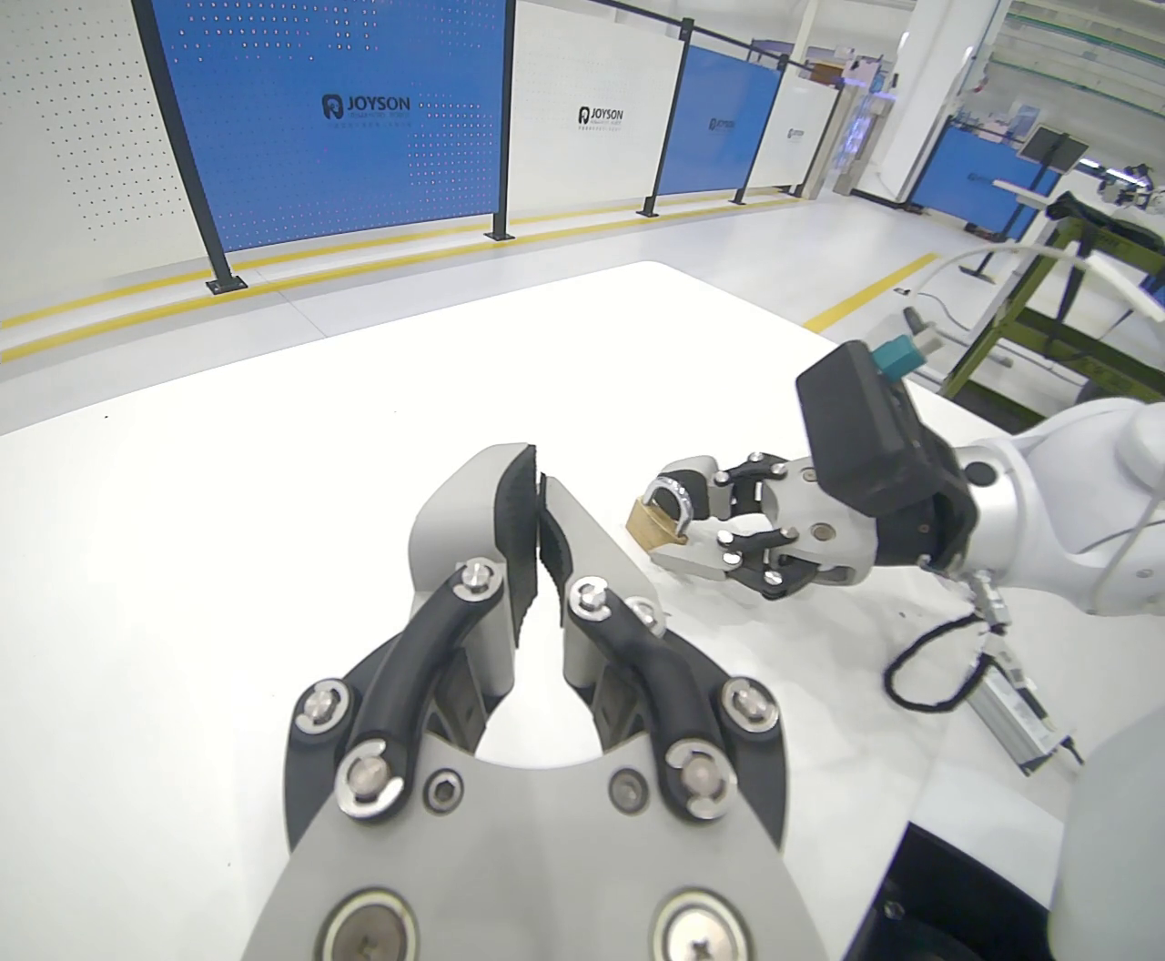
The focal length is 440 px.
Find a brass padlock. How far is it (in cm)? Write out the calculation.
Location: (649, 521)
Opposite edges: (642, 496), (686, 541)
Size in pixels = √((686 − 642)² + (541 − 496)²) = 63 px
Real size ≈ 4.1 cm
Depth = focal length × real size / size in pixels = 440 × 4.1 / 63 = 28.6 cm
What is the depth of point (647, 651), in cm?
7.5
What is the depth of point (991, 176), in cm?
404.1
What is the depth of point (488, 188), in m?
2.320
